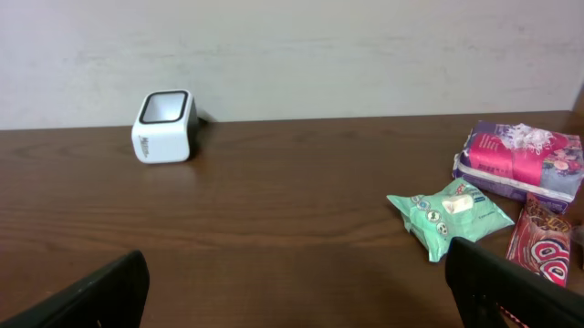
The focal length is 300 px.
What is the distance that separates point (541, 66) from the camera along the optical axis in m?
0.550

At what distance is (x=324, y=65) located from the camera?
1.814 ft

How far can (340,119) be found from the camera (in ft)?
2.013

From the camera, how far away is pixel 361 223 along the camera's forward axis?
0.350 meters

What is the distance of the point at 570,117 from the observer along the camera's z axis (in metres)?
0.570

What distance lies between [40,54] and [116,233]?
439 millimetres

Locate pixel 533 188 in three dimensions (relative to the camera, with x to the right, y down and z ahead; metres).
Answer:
(0.287, 0.030, 0.344)

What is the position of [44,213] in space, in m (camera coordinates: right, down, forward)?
(-0.327, 0.068, 0.391)

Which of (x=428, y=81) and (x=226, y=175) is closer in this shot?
(x=226, y=175)

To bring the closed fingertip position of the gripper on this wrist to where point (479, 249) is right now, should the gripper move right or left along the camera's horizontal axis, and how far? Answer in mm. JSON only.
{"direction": "right", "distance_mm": 53}

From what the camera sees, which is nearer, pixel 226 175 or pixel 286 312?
pixel 286 312

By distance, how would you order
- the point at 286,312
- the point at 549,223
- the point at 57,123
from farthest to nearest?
the point at 57,123
the point at 549,223
the point at 286,312

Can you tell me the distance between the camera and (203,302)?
0.886ft

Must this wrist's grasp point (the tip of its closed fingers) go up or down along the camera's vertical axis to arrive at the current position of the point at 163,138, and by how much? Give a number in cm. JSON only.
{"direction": "up", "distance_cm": 7.4}

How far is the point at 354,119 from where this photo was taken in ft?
2.002

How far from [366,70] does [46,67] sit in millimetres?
615

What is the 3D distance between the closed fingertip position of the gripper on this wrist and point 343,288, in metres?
0.207

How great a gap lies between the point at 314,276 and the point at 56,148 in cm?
55.4

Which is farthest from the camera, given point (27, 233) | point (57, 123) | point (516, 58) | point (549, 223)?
point (57, 123)

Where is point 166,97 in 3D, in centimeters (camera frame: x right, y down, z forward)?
(-21.1, -11.3, 50.7)

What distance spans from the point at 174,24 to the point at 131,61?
0.376 ft

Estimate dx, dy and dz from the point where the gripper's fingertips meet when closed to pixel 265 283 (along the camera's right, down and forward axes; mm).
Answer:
(-22, 82, 191)

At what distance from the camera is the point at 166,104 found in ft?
1.632

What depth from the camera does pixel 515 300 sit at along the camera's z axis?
0.220ft

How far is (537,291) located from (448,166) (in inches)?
16.89

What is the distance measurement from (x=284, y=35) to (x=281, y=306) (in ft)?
1.450

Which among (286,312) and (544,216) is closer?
(286,312)
